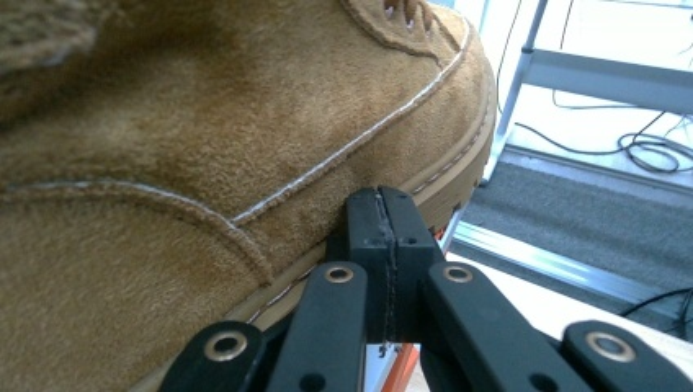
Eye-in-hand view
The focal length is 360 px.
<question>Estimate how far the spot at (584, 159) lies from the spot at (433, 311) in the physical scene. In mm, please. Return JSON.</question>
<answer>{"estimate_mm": 1703}</answer>
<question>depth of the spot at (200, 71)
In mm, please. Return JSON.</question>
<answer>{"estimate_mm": 72}</answer>
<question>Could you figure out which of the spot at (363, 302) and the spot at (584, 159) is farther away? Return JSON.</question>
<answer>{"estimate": "spot at (584, 159)"}</answer>
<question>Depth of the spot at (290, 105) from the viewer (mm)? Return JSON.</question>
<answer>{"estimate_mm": 104}</answer>
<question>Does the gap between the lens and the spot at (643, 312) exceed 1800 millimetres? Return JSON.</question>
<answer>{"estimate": false}</answer>
